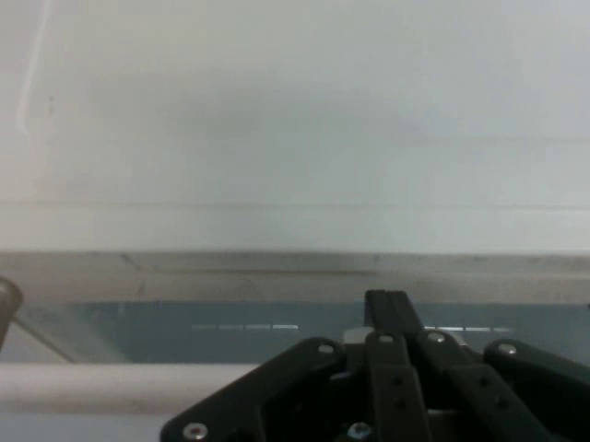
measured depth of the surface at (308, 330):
49.1 cm
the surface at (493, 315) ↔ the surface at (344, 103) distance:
30.8 cm
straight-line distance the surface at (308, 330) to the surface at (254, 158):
28.3 cm
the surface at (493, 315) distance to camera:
48.4 cm
